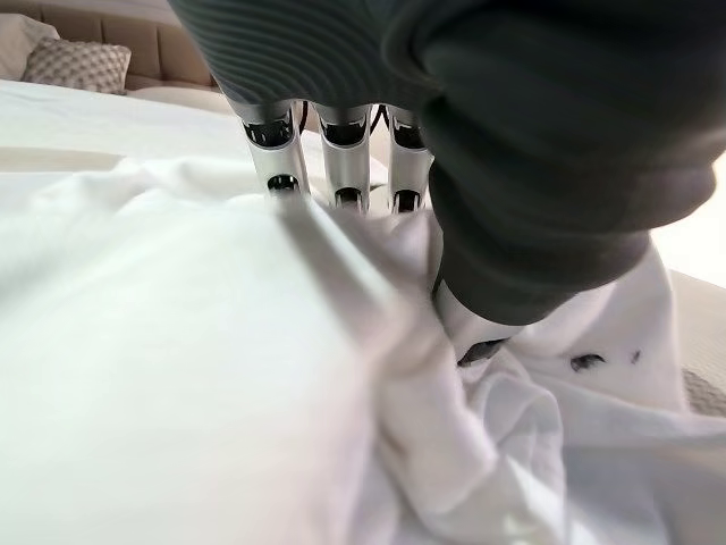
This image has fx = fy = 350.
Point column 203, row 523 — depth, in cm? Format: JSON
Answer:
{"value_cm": 6.8}
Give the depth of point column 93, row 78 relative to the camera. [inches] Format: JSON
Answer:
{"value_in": 46.3}
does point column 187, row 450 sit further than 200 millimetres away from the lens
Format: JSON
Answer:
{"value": false}
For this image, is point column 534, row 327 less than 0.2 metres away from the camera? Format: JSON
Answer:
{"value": true}
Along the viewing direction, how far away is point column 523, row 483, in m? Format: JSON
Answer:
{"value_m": 0.076}
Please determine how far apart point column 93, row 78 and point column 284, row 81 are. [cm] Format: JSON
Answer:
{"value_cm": 159.5}
